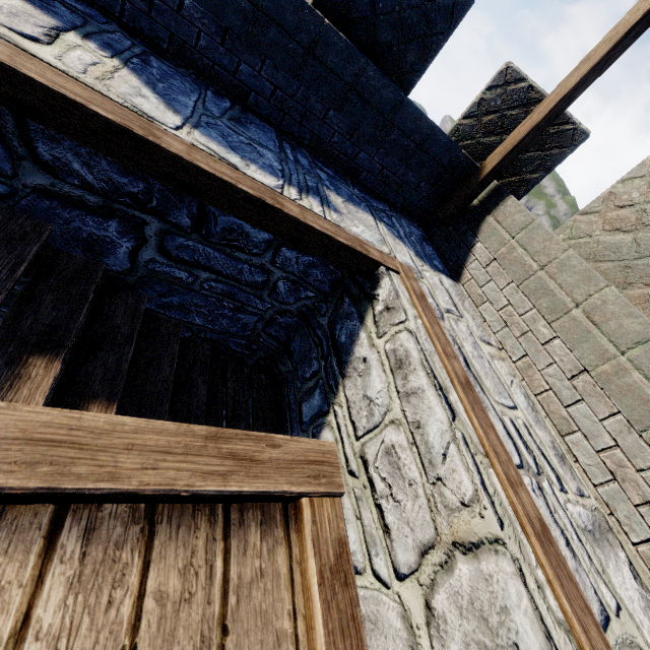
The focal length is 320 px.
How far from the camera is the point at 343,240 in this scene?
101 inches

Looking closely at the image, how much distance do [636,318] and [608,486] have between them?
1279 mm

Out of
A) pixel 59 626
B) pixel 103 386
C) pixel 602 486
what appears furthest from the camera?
pixel 602 486

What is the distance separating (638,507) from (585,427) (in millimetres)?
567

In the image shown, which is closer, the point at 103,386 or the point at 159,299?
the point at 103,386

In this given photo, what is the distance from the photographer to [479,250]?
3.84 m

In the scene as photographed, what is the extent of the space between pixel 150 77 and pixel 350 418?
3.02 meters

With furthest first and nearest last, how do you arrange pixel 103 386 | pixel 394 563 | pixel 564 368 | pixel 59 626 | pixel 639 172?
pixel 639 172 > pixel 564 368 > pixel 103 386 > pixel 394 563 > pixel 59 626

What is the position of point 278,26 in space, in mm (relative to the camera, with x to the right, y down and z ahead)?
(-411, -2651, 2891)

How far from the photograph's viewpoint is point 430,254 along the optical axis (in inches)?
160

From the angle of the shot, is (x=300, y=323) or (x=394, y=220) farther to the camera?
(x=394, y=220)

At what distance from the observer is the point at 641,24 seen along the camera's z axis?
2.87 metres

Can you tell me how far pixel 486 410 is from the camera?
7.34 feet

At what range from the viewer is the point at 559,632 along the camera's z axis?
1341 mm

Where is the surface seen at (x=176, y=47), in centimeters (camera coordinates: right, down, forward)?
(-132, -247, 288)

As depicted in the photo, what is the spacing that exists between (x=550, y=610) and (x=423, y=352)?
4.45 feet

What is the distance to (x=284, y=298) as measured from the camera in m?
3.34

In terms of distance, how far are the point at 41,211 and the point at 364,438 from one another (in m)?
2.86

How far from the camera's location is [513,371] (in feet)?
10.2

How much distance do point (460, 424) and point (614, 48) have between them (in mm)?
3771

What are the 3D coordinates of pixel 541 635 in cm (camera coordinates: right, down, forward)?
(87, 125, 131)

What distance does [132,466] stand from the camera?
76 centimetres

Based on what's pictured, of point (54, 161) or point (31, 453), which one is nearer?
point (31, 453)
